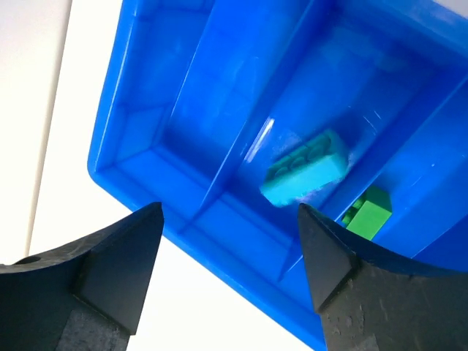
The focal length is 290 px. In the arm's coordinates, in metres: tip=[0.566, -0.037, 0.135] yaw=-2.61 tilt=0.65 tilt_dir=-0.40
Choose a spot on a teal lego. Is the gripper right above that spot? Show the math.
Teal lego: pixel (317, 164)
Where the gripper would land: (283, 159)
Gap right in the image ≈ 0.031 m
Gap up in the image ≈ 0.010 m
Image right, in the arm's axes = (cos(yaw), sin(yaw)) = (cos(-2.61), sin(-2.61)) = (-0.862, -0.507)
Image up, in the arm's axes = (-sin(yaw), cos(yaw)) = (0.507, -0.862)
Move = gap right × image right + gap up × image up = 0.031 × (-0.862, -0.507) + 0.010 × (0.507, -0.862) = (-0.022, -0.024) m
Goal = tip + move = (0.566, -0.037) + (-0.022, -0.024) = (0.544, -0.061) m
Length of the move = √((-0.022)² + (-0.024)²) = 0.033 m
Lined up (within 0.02 m)? 0.033 ≥ 0.02, so no
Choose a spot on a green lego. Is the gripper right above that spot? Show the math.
Green lego: pixel (368, 215)
Where the gripper would land: (283, 159)
Gap right in the image ≈ 0.067 m
Gap up in the image ≈ -0.028 m
Image right, in the arm's axes = (cos(yaw), sin(yaw)) = (cos(-2.61), sin(-2.61)) = (-0.862, -0.507)
Image up, in the arm's axes = (-sin(yaw), cos(yaw)) = (0.507, -0.862)
Move = gap right × image right + gap up × image up = 0.067 × (-0.862, -0.507) + (-0.028) × (0.507, -0.862) = (-0.072, -0.010) m
Goal = tip + move = (0.566, -0.037) + (-0.072, -0.010) = (0.494, -0.047) m
Length of the move = √((-0.072)² + (-0.010)²) = 0.073 m
Lined up (within 0.02 m)? 0.073 ≥ 0.02, so no
